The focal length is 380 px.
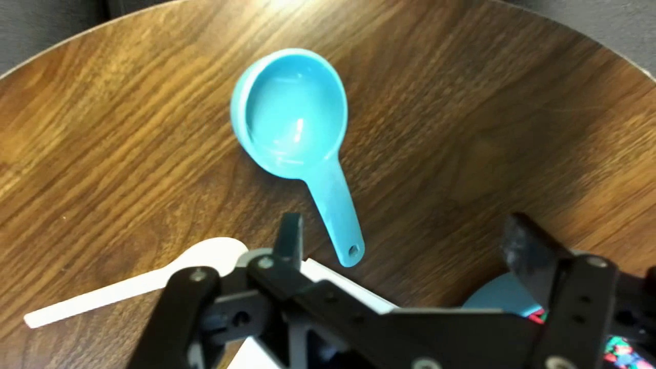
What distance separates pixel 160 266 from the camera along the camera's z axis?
25.1cm

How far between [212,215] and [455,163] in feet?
0.526

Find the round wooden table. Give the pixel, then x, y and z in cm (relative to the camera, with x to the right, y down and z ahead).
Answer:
(436, 127), at (6.6, -3.6, 23.4)

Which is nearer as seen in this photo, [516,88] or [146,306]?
[516,88]

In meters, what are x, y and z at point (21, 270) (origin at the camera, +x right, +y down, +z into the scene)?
(-0.199, 0.054, 0.243)

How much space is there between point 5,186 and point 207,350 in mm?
207

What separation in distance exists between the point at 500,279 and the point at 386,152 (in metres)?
0.130

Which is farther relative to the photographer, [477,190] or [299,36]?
[477,190]

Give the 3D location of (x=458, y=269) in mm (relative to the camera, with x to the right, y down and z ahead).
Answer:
(93, 61, 275)

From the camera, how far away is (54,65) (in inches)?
7.92

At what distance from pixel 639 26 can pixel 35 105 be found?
118.0 centimetres

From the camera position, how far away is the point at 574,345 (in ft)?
0.243

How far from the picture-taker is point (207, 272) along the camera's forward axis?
10.8 cm

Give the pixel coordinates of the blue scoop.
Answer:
(296, 109)

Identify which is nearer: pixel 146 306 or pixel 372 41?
pixel 372 41

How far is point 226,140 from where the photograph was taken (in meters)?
0.225

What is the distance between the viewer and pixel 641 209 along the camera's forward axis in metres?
0.270

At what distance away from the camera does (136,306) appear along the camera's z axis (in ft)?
0.855

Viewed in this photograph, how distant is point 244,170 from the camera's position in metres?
0.232
